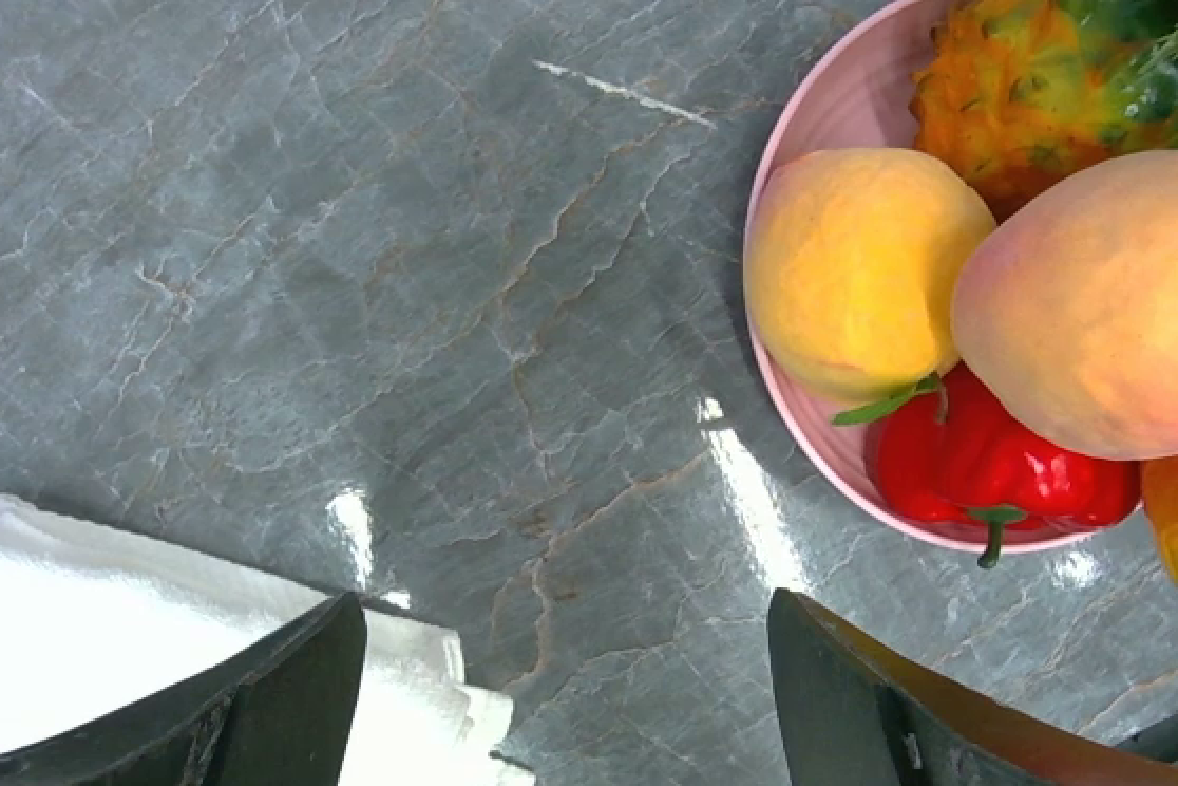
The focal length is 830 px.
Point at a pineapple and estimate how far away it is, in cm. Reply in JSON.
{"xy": [1041, 89], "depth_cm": 22.0}
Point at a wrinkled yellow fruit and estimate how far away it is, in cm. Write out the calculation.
Location: (864, 233)
Opposite edges: (826, 395), (893, 149)
Apparent span = √((893 − 826)² + (395 − 149)²) = 255 px
Real span ≈ 7.2 cm
Depth = focal length × real span / apparent span = 830 × 7.2 / 255 = 23.4 cm
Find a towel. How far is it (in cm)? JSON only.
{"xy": [85, 613], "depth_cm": 23.8}
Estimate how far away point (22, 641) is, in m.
0.23
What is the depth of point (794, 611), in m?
0.13
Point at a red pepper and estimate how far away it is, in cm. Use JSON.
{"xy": [957, 463], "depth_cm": 25.8}
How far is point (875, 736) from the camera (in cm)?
9.6
